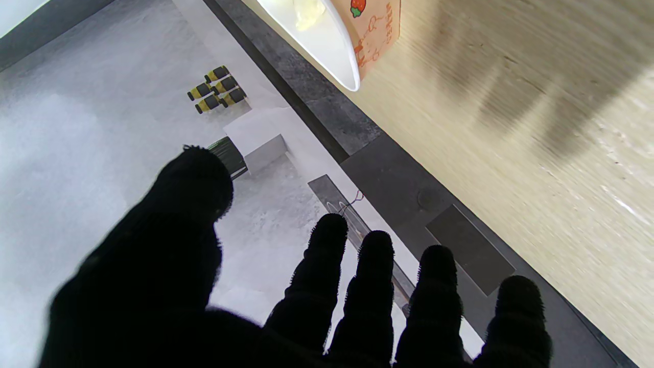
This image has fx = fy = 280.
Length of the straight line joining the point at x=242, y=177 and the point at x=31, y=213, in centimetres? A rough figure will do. Approximately 41 centimetres.
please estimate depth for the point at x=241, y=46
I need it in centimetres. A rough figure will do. Approximately 60 centimetres.
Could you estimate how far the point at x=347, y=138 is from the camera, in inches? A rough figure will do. Approximately 19 inches.
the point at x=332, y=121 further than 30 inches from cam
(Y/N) N.
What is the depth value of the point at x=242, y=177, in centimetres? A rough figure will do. Approximately 48 centimetres.
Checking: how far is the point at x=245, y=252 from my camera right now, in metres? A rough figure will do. Approximately 0.44 metres.
